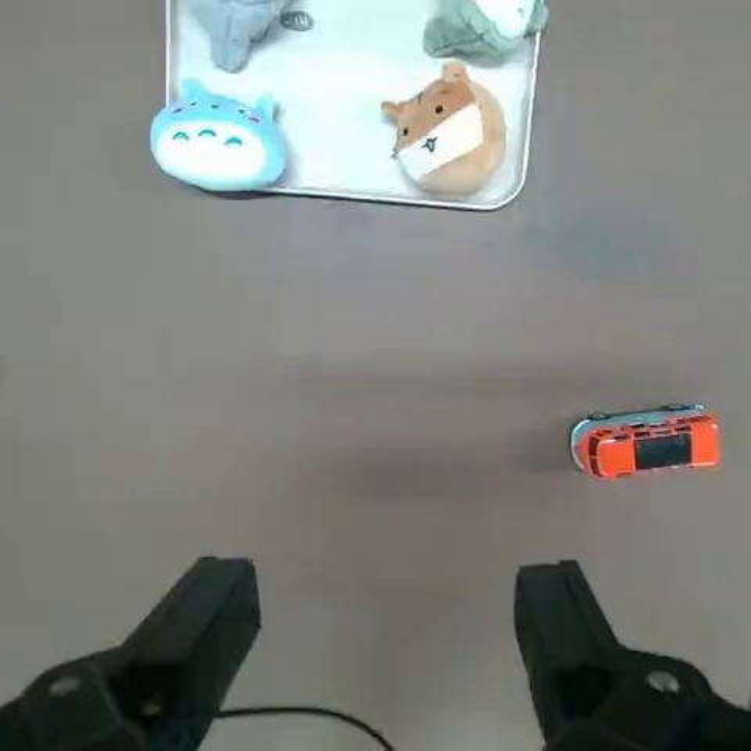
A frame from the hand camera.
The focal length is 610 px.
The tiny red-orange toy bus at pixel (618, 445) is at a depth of 0.522 m.
